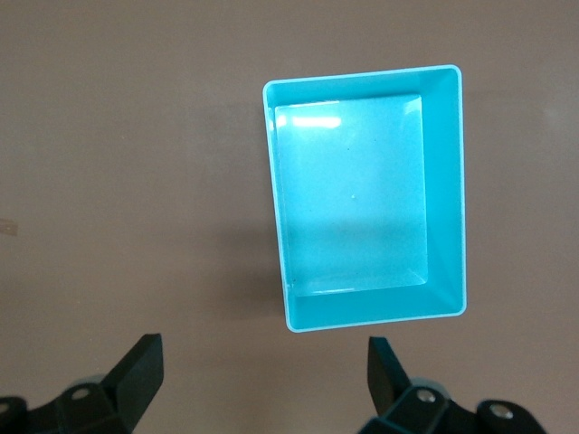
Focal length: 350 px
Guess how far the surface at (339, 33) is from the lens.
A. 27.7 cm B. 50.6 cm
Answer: B. 50.6 cm
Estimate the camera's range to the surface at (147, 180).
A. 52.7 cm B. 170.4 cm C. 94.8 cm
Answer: A. 52.7 cm
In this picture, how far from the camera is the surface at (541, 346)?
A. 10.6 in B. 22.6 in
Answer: B. 22.6 in
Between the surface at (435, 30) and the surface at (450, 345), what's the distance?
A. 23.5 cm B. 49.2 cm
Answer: B. 49.2 cm
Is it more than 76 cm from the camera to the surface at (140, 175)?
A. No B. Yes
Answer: A. No
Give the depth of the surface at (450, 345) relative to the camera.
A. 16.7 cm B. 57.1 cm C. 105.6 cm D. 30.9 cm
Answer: B. 57.1 cm
